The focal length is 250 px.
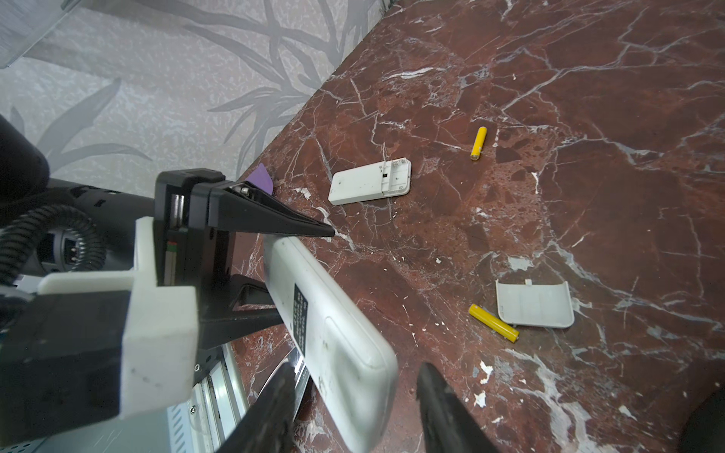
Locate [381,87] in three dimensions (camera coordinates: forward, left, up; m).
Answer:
(0.494, -0.054, 0.255)

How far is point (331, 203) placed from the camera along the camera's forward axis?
422mm

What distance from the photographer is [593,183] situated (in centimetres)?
25.4

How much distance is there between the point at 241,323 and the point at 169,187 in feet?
0.287

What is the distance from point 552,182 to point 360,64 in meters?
0.460

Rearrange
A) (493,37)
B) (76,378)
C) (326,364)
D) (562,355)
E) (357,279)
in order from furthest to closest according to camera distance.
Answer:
(493,37) > (357,279) > (562,355) > (326,364) > (76,378)

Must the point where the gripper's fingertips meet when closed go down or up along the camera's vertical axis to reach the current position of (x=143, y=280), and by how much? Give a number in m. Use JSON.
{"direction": "up", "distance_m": 0.031}

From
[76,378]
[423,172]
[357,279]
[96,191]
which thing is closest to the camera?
[76,378]

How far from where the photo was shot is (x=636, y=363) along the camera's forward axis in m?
0.190

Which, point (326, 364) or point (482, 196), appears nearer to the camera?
point (326, 364)

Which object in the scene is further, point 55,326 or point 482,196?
point 482,196

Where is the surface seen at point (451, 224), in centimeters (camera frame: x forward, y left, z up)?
(30.5, -11.7, 0.4)

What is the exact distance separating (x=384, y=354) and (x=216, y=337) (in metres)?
0.120

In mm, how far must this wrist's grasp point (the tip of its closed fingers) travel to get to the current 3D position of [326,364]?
26

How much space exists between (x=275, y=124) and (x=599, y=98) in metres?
0.630

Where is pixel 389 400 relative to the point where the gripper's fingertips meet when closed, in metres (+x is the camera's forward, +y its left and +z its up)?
(0.002, -0.015, -0.011)

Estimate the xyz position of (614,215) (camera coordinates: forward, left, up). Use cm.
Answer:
(23.5, -24.1, 1.1)

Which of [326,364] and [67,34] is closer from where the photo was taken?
[326,364]

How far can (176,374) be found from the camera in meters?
0.087

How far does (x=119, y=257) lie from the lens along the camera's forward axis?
0.484ft

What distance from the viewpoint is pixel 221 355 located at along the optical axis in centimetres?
38.4

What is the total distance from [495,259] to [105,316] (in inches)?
11.55

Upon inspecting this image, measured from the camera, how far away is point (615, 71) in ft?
0.959

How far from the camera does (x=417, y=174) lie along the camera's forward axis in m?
0.363

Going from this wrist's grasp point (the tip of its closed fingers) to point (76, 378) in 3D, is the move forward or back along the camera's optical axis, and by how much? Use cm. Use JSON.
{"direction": "back", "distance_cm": 2.3}

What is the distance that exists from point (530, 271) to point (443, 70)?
0.344 m

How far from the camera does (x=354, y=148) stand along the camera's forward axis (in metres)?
0.454
